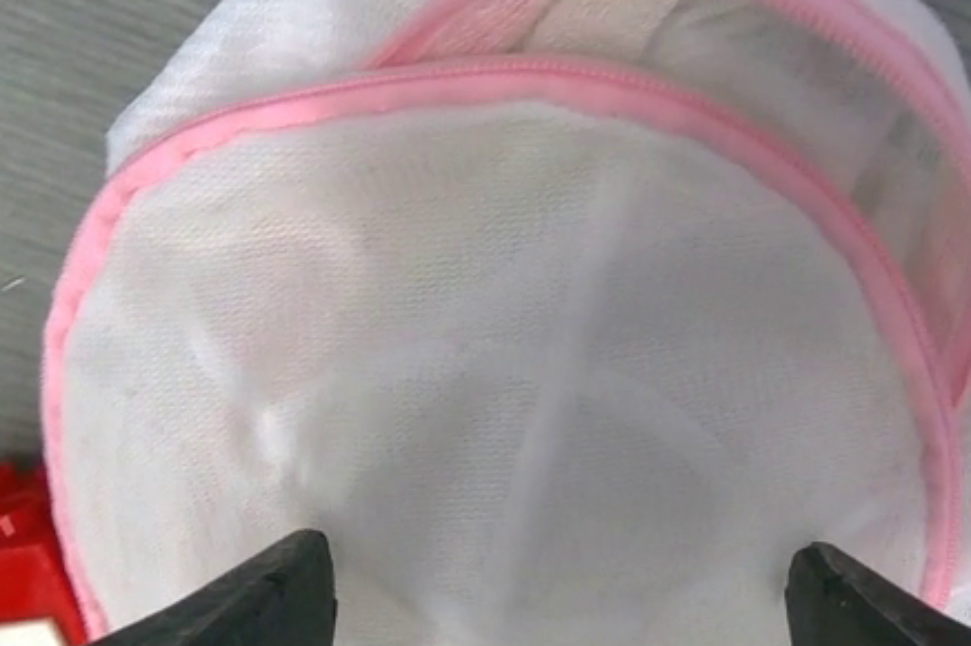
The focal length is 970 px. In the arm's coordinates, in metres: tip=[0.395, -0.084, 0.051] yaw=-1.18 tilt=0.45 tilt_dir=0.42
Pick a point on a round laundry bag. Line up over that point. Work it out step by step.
Round laundry bag: at (538, 307)
Going straight down, the gripper lands at: (557, 558)
Error right in the image ≈ -0.003 m
Error up in the image ≈ 0.041 m
Image right, in the arm's axes = (cos(yaw), sin(yaw)) = (cos(-1.18), sin(-1.18)) = (0.381, -0.925)
Image up, in the arm's axes = (-sin(yaw), cos(yaw)) = (0.925, 0.381)
Move = error right × image right + error up × image up = -0.003 × (0.381, -0.925) + 0.041 × (0.925, 0.381) = (0.037, 0.018) m
New position = tip + move = (0.395, -0.084) + (0.037, 0.018) = (0.432, -0.066) m
Distance to move = √(0.037² + 0.018²) = 0.041 m
Lined up to begin with (within 0.02 m)? 0.041 ≥ 0.02, so no
